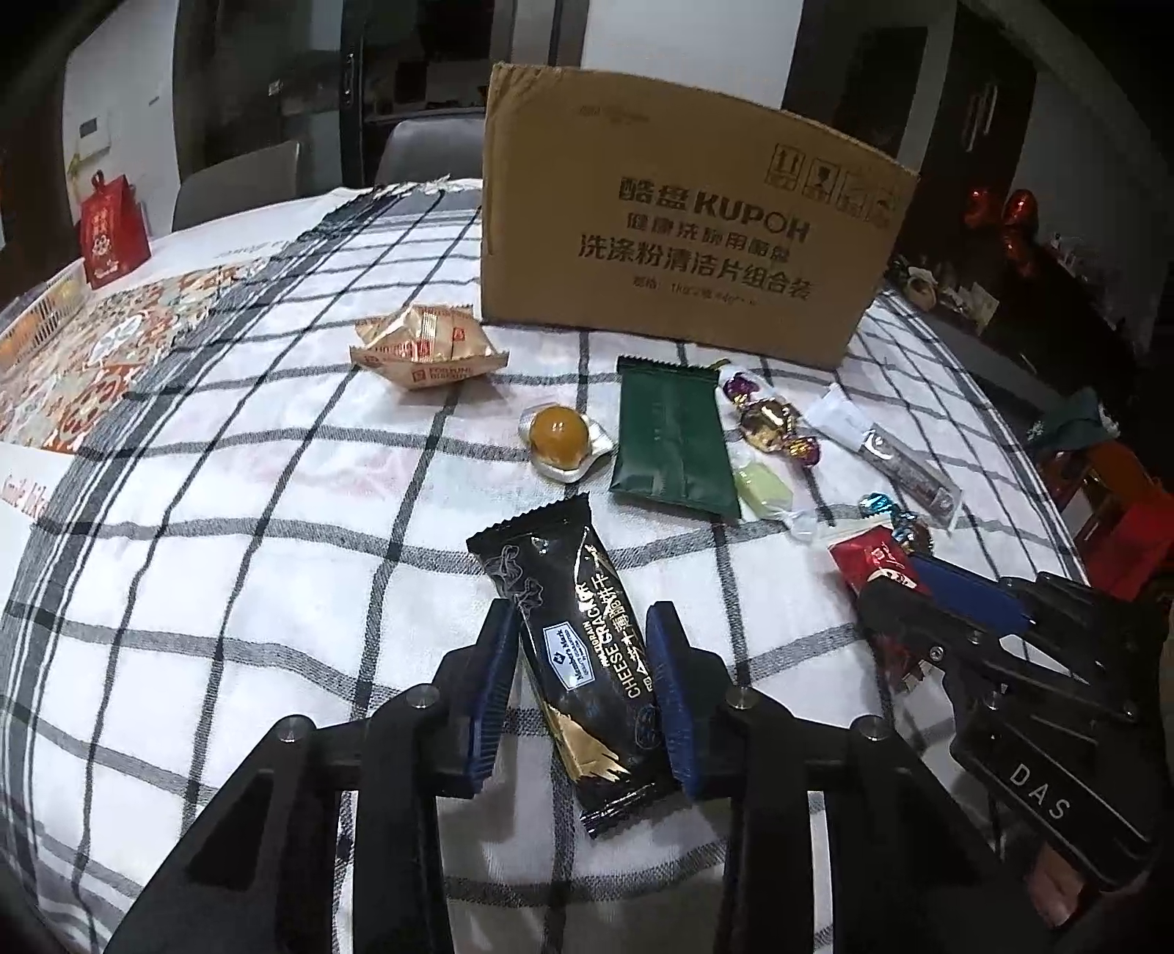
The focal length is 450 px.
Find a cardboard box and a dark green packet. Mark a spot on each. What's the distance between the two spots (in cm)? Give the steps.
Cardboard box: pixel (646, 207), depth ~ 18.9 cm
Dark green packet: pixel (670, 459), depth ~ 18.0 cm
Difference across the image ~ 12.9 cm
Depth difference = 18.9 - 18.0 = 0.9 cm
Total distance = sqrt(difference across the image**2 + depth difference**2) = sqrt(12.9**2 + 0.9**2) = 12.9 cm
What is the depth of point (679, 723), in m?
0.076
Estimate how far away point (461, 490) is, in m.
0.169
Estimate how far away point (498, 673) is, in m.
0.090
